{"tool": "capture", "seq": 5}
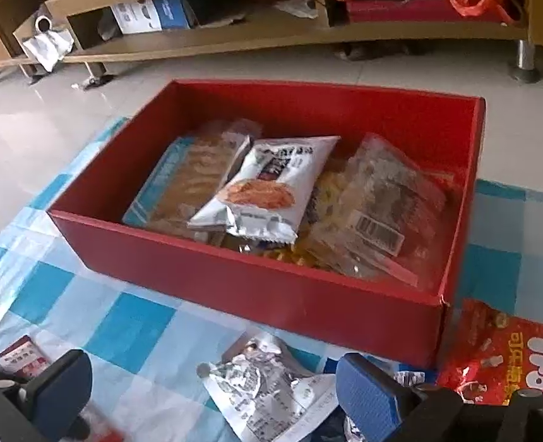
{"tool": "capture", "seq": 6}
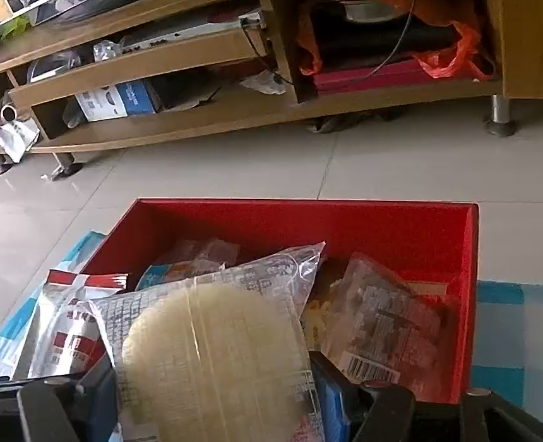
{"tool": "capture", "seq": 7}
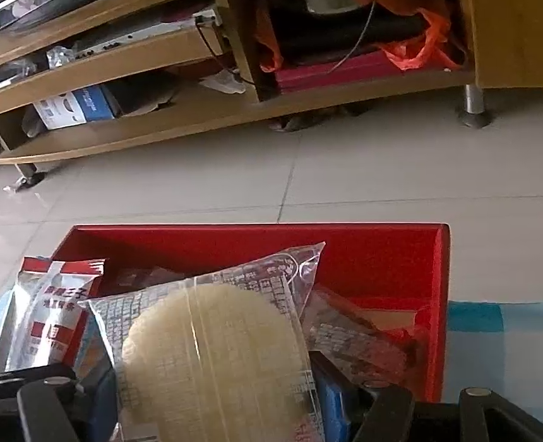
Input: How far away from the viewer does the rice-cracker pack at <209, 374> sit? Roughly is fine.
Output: 12 centimeters
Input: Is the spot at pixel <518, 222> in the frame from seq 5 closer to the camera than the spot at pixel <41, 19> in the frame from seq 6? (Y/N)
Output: Y
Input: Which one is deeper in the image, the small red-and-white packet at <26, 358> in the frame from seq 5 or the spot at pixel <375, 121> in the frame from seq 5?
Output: the spot at pixel <375, 121> in the frame from seq 5
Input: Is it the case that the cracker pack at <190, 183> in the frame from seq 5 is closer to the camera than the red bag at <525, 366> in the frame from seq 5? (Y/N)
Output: N
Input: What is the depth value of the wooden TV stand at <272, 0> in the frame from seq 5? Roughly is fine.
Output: 106 centimeters
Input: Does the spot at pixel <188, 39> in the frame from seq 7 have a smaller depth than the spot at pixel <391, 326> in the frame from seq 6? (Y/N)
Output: N
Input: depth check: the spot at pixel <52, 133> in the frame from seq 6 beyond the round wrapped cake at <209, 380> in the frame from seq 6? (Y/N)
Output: Y
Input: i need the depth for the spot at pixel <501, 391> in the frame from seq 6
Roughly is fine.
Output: 26 centimeters
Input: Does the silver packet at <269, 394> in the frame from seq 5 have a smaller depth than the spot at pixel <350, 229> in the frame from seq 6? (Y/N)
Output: Y
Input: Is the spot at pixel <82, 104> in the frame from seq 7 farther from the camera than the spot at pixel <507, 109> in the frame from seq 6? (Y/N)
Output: Y
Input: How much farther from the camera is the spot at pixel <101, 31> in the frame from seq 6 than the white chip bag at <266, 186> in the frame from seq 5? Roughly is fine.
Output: 53 centimeters
